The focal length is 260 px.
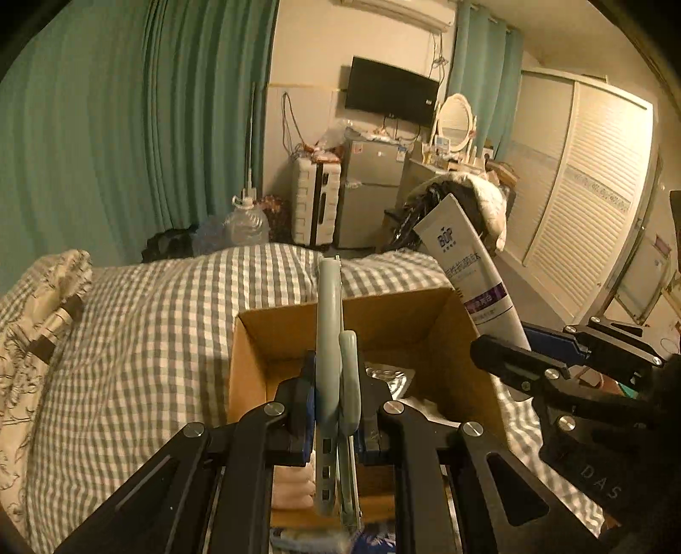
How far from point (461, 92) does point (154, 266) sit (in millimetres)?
2452

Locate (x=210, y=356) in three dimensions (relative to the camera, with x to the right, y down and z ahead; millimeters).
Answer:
(-132, 73, 262)

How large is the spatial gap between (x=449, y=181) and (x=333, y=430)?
1.229m

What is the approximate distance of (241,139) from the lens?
1.643 metres

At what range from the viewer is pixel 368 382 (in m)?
0.090

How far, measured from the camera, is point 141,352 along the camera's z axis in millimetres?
239

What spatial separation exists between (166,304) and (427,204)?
1.122 meters

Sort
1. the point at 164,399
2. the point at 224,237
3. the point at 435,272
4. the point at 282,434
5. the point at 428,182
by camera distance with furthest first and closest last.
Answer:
the point at 224,237 → the point at 428,182 → the point at 435,272 → the point at 164,399 → the point at 282,434

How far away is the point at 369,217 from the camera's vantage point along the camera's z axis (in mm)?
1790

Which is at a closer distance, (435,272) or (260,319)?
(260,319)

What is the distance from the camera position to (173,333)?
10.17 inches

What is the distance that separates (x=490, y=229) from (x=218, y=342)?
1132 mm

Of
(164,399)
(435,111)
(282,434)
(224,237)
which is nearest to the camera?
(282,434)

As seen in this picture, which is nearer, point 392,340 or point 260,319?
point 260,319

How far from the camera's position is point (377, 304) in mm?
241

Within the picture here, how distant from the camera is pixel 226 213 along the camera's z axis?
1919 mm

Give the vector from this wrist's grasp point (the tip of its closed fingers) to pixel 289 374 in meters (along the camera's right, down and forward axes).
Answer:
(-0.049, 0.064, 0.167)

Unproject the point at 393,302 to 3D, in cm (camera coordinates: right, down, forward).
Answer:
(6.0, 1.1, 24.3)

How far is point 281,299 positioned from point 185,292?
0.433 feet

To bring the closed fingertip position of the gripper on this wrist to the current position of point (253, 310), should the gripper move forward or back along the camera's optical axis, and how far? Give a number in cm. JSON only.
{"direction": "forward", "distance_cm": 9.9}

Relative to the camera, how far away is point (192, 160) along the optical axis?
1.594 m

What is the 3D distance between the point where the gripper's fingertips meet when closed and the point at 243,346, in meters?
0.125

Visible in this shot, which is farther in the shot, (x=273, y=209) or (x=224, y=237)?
(x=273, y=209)

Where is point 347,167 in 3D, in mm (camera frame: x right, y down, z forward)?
(110, -791, 1542)

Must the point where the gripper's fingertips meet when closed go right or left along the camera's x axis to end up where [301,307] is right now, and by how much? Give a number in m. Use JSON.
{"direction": "left", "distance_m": 0.025}

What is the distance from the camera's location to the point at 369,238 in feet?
6.217

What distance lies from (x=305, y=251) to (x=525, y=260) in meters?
2.367
